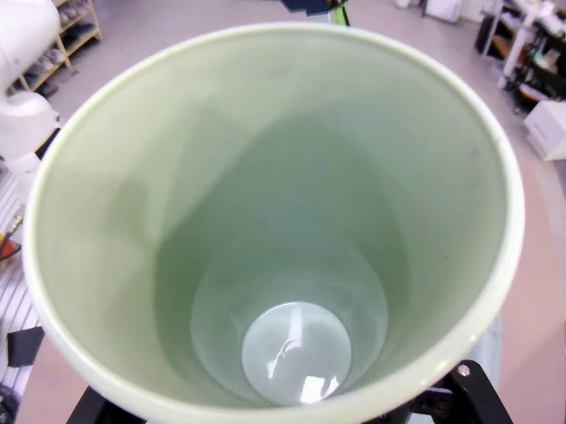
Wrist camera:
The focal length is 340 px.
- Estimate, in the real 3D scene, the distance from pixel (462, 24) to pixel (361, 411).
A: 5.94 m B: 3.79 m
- B
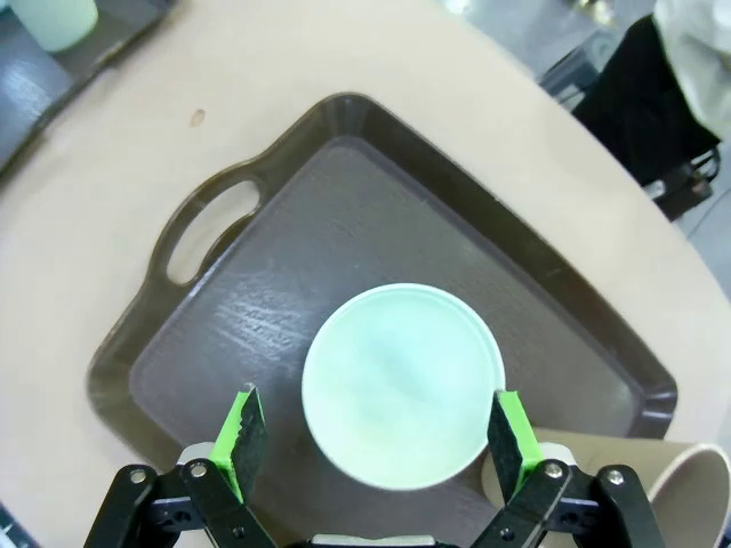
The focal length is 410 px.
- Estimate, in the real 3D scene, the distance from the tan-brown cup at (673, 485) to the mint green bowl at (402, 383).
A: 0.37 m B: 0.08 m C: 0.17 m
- C
